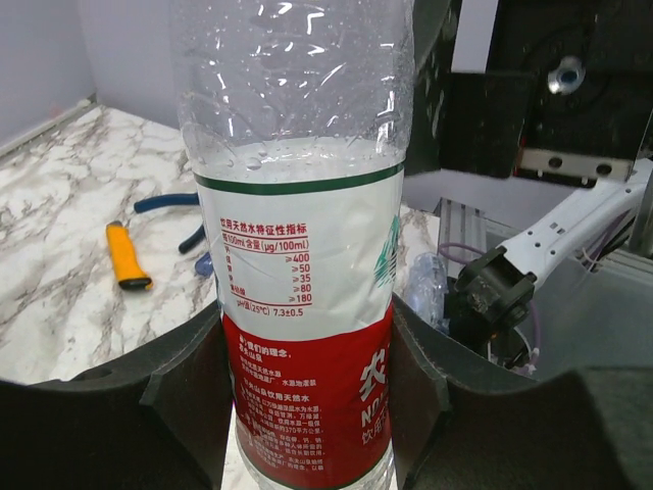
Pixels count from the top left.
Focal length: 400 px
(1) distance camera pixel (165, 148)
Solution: 73.2 centimetres.
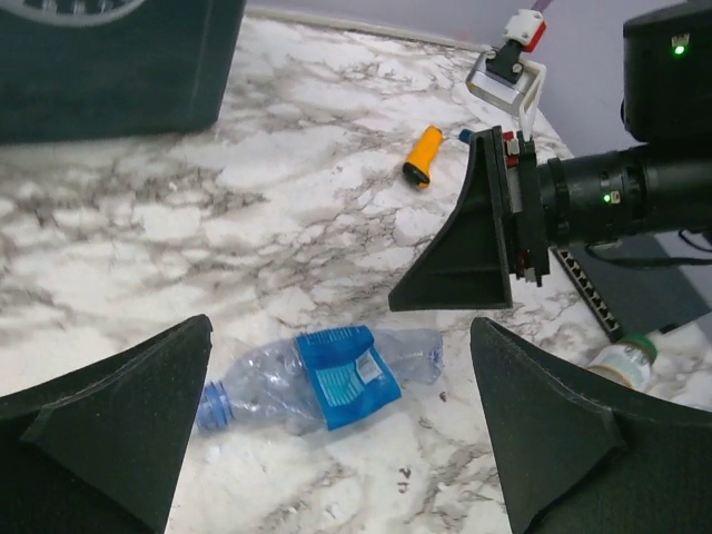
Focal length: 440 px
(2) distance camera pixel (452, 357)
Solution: 42.7 centimetres.
